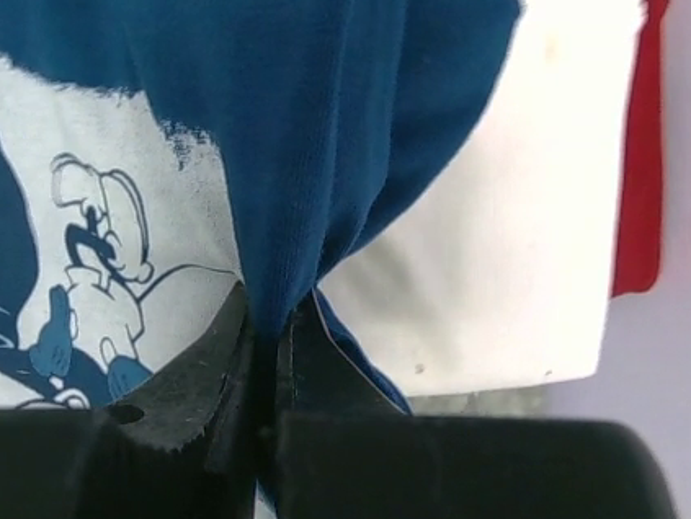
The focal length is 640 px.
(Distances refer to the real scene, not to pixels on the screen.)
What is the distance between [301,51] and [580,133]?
243mm

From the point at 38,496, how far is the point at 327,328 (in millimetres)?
85

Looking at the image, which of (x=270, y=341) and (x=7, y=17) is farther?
(x=7, y=17)

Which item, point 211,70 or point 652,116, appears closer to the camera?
point 211,70

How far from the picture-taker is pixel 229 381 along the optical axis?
8.8 centimetres

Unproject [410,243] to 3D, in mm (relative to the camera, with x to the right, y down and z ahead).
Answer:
(29, -7, 293)

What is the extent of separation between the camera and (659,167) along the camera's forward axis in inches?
15.52

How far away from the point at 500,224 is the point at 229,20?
217mm

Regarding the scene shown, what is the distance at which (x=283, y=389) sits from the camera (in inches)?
3.38

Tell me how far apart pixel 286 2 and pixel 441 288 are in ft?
0.66

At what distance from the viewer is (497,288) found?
32.0cm

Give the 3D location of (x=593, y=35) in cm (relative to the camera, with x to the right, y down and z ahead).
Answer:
(12.2, -11.1, 31.7)

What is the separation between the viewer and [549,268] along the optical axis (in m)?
0.33

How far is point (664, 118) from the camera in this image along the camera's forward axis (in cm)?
40.3

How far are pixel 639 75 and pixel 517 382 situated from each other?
193 mm

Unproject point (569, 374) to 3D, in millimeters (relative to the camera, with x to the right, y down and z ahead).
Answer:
(117, 60, 351)

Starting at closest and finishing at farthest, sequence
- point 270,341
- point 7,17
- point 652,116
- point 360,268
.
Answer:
point 270,341 → point 7,17 → point 360,268 → point 652,116

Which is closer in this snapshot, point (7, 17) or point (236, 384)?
point (236, 384)

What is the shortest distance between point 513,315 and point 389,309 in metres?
0.07

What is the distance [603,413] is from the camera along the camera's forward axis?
1.482 feet

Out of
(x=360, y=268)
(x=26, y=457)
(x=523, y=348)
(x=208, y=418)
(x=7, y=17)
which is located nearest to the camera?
(x=26, y=457)

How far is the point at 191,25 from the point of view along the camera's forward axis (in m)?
0.13

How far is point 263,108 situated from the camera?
12.6 centimetres
